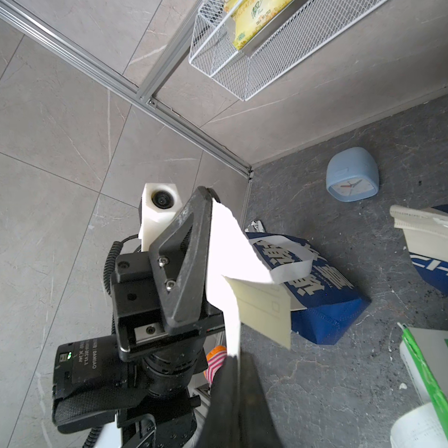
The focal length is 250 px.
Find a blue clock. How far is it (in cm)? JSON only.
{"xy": [351, 174], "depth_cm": 49.1}
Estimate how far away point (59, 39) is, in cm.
59.5
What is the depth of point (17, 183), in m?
0.552
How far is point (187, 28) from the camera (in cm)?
50.0
